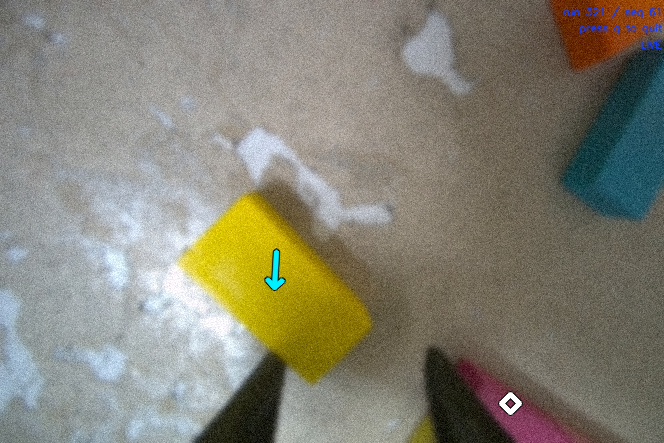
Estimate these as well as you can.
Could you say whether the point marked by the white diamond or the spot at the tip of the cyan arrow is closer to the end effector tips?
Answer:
spot at the tip of the cyan arrow
